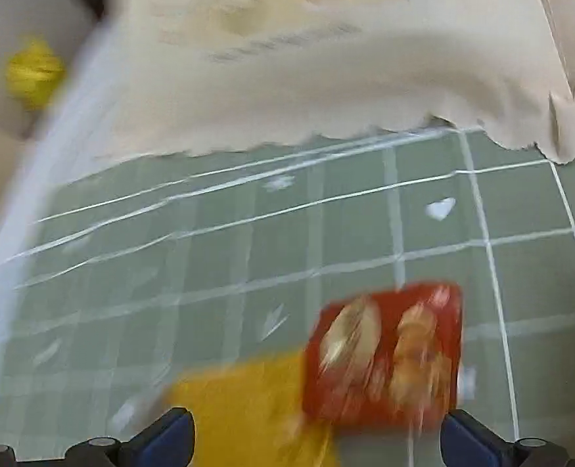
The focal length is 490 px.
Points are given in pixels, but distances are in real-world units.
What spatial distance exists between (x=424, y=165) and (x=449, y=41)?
0.079 meters

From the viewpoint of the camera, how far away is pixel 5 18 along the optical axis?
84.87 inches

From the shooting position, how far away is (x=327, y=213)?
0.971 ft

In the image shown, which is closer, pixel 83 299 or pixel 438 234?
pixel 438 234

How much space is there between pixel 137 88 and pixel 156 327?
0.694 feet

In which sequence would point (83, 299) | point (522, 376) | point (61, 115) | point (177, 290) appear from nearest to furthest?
point (522, 376) → point (177, 290) → point (83, 299) → point (61, 115)

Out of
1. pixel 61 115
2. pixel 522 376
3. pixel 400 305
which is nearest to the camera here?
pixel 522 376

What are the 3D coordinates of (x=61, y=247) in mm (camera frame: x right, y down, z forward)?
(-202, 7, 405)

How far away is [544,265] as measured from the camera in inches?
8.71

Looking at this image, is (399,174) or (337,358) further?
(399,174)

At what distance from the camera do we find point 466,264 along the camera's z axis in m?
0.240

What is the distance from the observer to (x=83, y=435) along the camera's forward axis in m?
0.279

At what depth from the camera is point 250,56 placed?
1.090 ft

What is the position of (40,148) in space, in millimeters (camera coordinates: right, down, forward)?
(-312, -116, 560)

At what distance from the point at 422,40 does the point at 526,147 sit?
8.9cm

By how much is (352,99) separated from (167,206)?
0.519 ft

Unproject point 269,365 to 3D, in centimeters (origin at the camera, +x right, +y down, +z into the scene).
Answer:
(-1.0, 6.7, 24.2)

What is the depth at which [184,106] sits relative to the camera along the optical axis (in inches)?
14.89

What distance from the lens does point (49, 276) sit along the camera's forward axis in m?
0.390

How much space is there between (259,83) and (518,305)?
8.97 inches

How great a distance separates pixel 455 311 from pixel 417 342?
2.6 cm

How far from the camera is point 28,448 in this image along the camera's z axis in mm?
293

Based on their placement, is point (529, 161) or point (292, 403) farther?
point (529, 161)
